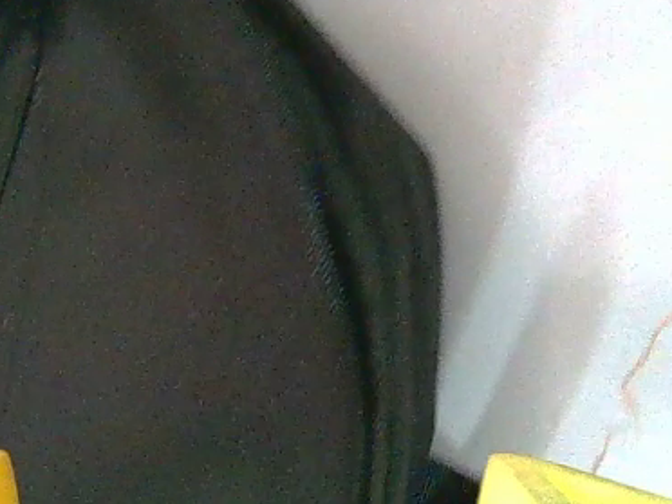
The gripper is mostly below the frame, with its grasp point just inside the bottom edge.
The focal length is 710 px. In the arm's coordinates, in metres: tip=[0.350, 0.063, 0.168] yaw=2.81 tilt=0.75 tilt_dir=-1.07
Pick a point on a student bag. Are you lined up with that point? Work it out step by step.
Student bag: pixel (136, 324)
Going straight down, the gripper lands at: (531, 346)
Offset right in the image ≈ -0.106 m
Offset up in the image ≈ 0.006 m
Image right, in the arm's axes = (cos(yaw), sin(yaw)) = (cos(2.81), sin(2.81)) = (-0.946, 0.326)
Image up, in the arm's axes = (-sin(yaw), cos(yaw)) = (-0.326, -0.946)
Move = offset right * image right + offset up * image up = -0.106 * (-0.946, 0.326) + 0.006 * (-0.326, -0.946) = (0.098, -0.040) m
Goal = tip + move = (0.350, 0.063) + (0.098, -0.040) = (0.448, 0.023) m
Length of the move = sqrt(0.098^2 + (-0.040)^2) = 0.106 m
Lined up (within 0.02 m)? 0.106 >= 0.02, so no
